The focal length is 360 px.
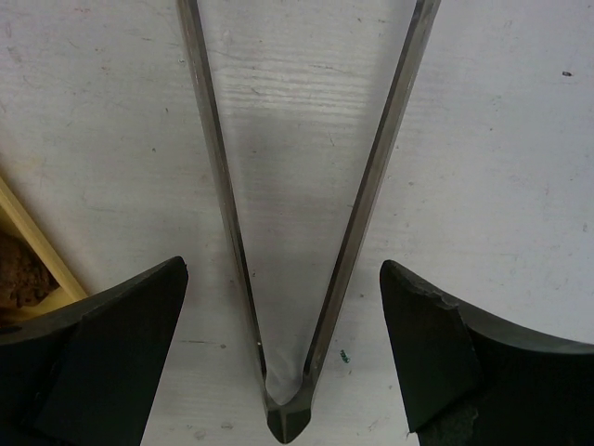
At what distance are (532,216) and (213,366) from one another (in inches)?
6.84

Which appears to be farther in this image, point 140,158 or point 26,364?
point 140,158

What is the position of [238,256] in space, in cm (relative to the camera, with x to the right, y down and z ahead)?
(-2.8, 1.3, 17.0)

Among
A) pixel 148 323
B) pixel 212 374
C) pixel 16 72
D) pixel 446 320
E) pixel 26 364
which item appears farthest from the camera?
pixel 212 374

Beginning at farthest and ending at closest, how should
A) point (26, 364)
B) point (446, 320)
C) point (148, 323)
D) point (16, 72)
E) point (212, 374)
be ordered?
1. point (212, 374)
2. point (16, 72)
3. point (148, 323)
4. point (446, 320)
5. point (26, 364)

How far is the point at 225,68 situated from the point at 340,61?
4.7cm

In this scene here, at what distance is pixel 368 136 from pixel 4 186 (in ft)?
0.501

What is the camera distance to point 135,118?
0.151 metres

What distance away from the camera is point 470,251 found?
0.579 ft

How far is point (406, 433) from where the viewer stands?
20.3cm

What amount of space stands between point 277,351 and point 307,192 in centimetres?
8.2

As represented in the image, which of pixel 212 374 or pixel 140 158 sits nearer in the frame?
pixel 140 158

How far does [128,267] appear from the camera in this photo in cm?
16.7

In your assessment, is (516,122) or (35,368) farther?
(516,122)

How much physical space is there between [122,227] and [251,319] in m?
0.074

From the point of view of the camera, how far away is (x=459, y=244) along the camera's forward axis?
6.91 inches

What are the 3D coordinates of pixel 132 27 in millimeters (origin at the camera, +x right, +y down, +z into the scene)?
(-66, -80, 143)

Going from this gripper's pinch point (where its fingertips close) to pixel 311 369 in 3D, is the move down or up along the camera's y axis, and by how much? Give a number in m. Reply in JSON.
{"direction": "down", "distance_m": 0.056}

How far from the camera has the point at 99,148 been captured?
0.153 metres

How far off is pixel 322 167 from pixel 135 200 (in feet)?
0.276

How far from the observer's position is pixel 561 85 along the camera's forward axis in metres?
0.159

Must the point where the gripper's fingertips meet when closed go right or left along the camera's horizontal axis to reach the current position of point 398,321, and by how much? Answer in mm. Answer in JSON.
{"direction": "right", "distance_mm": 41}

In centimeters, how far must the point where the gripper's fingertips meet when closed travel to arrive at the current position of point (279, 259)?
2.2

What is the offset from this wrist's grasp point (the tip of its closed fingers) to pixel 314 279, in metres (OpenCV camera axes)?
(0.014, 0.008, 0.026)

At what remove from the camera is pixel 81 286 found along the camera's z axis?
166 mm

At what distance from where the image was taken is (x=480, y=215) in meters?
0.172

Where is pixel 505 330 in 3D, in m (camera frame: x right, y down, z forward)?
(0.046, 0.023, 0.080)
